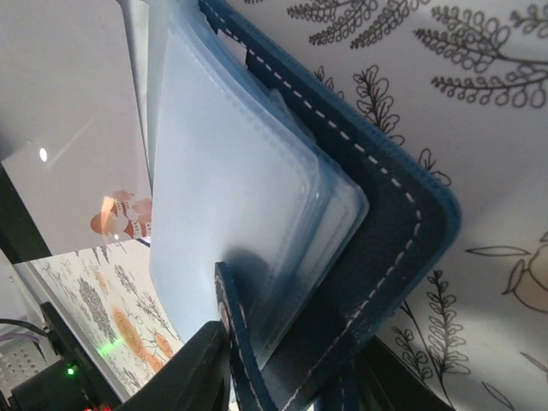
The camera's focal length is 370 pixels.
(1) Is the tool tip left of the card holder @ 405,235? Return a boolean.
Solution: true
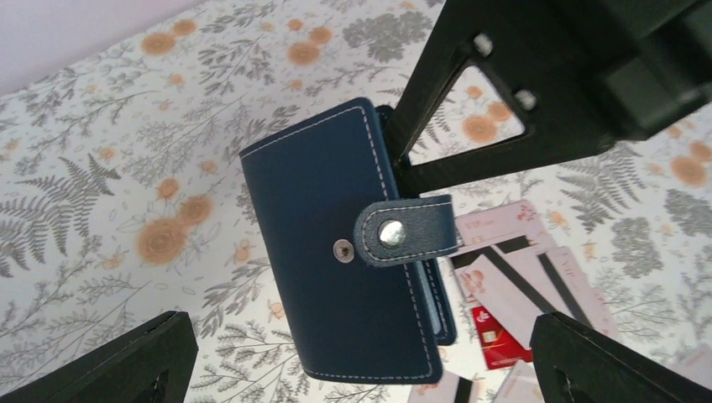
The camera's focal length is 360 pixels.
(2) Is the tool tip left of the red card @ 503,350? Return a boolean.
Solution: true
